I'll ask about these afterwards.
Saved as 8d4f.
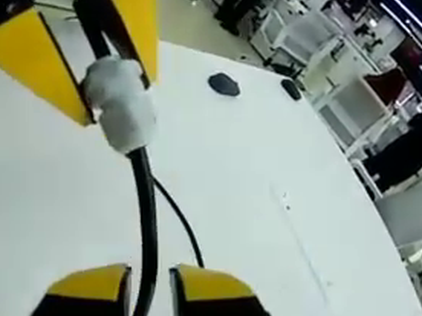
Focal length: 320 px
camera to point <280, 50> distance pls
285 cm

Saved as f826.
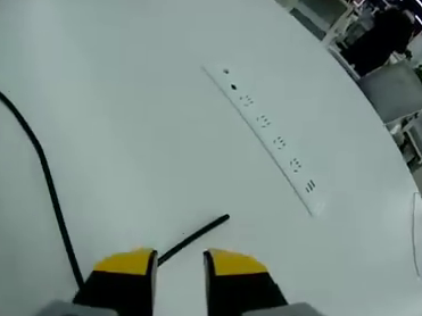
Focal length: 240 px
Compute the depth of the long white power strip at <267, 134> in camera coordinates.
37 cm

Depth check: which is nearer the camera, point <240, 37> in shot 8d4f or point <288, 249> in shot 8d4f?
point <288, 249> in shot 8d4f

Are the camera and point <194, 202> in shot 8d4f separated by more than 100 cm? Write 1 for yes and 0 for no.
0

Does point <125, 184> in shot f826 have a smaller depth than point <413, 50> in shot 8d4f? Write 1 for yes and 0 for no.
1

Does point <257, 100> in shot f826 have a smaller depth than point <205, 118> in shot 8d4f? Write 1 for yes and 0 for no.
1

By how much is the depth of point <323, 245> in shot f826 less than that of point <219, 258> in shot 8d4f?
17 cm

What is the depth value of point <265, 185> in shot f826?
32 cm

